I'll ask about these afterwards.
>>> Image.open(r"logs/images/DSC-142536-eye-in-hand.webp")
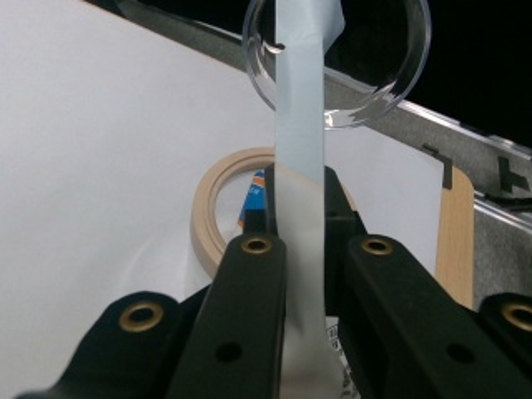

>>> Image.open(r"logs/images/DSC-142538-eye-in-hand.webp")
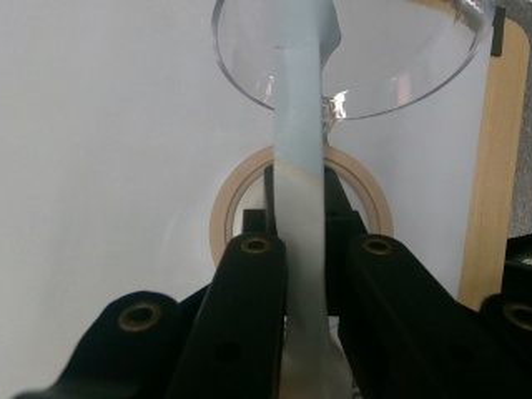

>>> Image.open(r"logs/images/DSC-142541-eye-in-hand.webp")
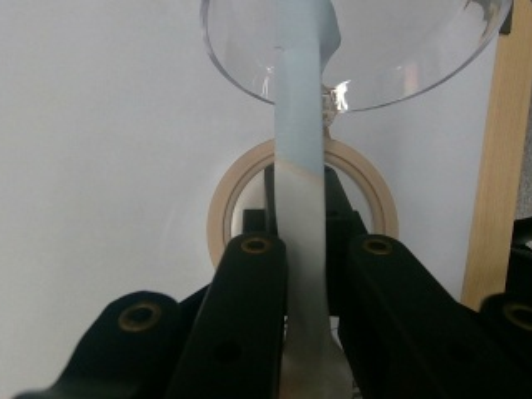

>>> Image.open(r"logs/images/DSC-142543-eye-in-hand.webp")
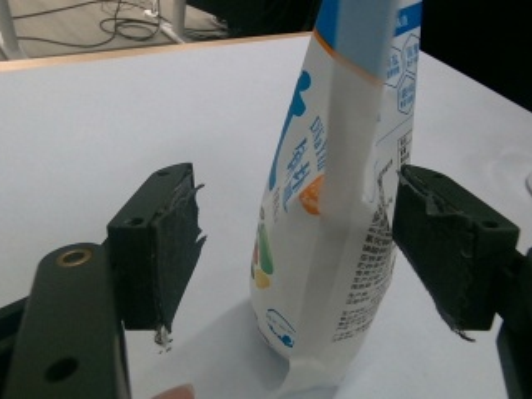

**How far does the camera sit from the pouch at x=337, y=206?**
3.7 in

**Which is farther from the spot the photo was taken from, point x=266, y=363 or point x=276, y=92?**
Point x=276, y=92

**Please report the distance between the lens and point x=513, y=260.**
2.9 in

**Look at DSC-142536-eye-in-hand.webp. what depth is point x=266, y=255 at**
3.0 in

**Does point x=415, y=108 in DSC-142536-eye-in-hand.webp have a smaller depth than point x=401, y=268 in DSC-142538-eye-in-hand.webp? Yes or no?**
No

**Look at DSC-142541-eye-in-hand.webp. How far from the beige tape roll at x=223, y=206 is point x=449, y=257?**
7.3 in

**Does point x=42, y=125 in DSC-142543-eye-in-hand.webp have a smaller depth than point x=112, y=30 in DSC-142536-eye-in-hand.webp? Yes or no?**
Yes

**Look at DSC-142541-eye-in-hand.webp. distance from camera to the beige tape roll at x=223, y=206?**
5.7 in

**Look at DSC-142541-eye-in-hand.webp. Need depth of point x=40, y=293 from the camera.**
8.8 in

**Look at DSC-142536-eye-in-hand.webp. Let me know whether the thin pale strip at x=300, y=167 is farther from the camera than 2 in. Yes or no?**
Yes

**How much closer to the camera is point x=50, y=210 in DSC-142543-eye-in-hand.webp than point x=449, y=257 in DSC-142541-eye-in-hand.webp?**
1.9 in

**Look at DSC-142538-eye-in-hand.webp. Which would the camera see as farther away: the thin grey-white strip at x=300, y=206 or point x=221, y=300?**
The thin grey-white strip at x=300, y=206

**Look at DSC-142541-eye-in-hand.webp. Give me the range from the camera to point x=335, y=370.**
3.2 in

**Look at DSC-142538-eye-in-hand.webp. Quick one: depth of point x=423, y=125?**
10.5 in

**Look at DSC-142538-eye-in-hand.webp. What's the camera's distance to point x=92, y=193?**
9.4 in

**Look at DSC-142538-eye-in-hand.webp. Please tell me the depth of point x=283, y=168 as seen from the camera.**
3.6 in

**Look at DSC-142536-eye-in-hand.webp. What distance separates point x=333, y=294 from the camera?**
3.4 in

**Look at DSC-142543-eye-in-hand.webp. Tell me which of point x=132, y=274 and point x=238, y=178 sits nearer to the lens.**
Point x=132, y=274

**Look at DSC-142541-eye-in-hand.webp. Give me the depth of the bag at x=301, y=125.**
3.5 in

